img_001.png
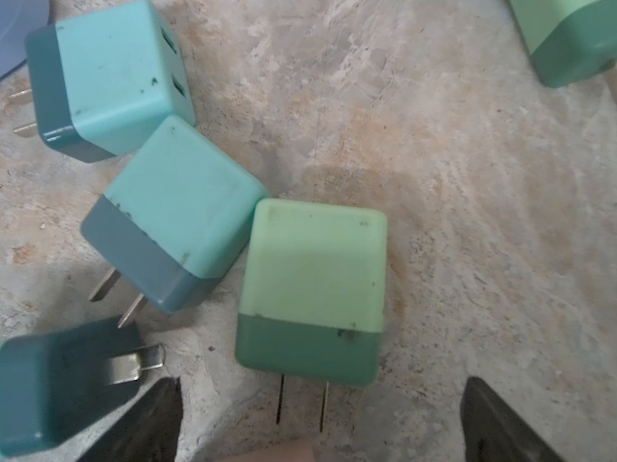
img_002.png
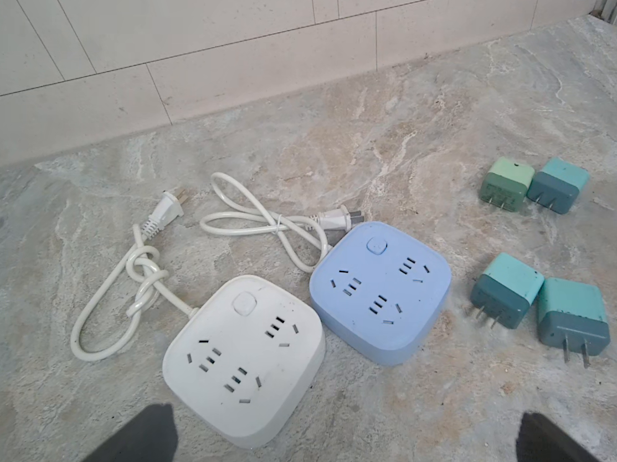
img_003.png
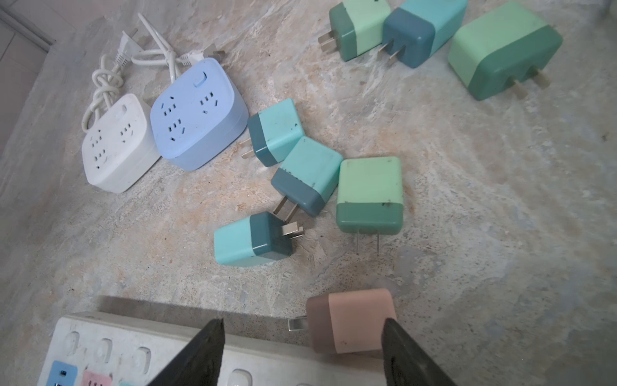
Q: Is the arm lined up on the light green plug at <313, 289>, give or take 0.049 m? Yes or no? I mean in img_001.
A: Yes
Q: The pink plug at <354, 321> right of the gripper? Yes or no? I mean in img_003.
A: Yes
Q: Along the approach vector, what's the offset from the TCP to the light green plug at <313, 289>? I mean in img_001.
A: ~0.017 m
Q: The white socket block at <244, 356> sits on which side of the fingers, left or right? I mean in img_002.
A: Left
